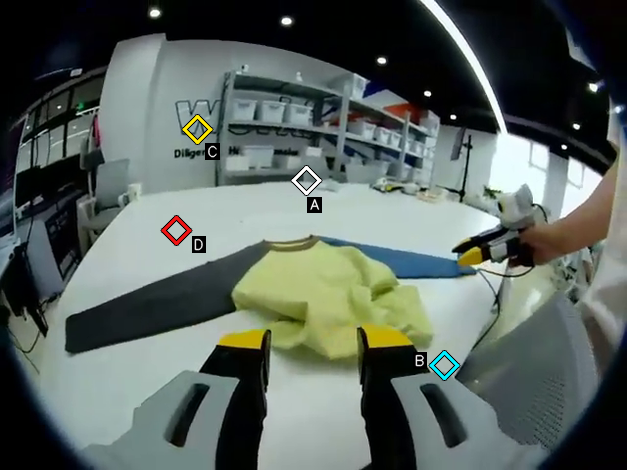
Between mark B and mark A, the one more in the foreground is mark B.
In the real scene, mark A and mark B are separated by 228 centimeters, point to point.
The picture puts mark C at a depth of 206 centimeters.
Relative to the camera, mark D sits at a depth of 48 centimeters.
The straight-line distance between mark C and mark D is 235 centimeters.
